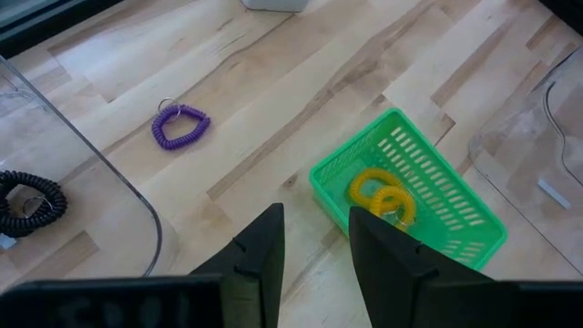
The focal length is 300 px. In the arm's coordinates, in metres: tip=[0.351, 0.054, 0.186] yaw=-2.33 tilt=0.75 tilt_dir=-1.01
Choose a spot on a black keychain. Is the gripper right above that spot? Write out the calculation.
Black keychain: pixel (32, 202)
Spot straight below the gripper: (263, 256)
Offset right in the picture ≈ -0.198 m
Offset up in the picture ≈ 0.041 m
Picture right, in the arm's axes = (cos(yaw), sin(yaw)) = (cos(-2.33), sin(-2.33)) = (-0.688, -0.725)
Picture up, in the arm's axes = (-sin(yaw), cos(yaw)) = (0.725, -0.688)
Move = offset right * picture right + offset up * picture up = -0.198 * (-0.688, -0.725) + 0.041 * (0.725, -0.688) = (0.166, 0.115) m
Goal = tip + move = (0.351, 0.054) + (0.166, 0.115) = (0.517, 0.169) m
Distance to move = sqrt(0.166^2 + 0.115^2) = 0.202 m
Lined up (within 0.02 m)? 0.202 >= 0.02, so no
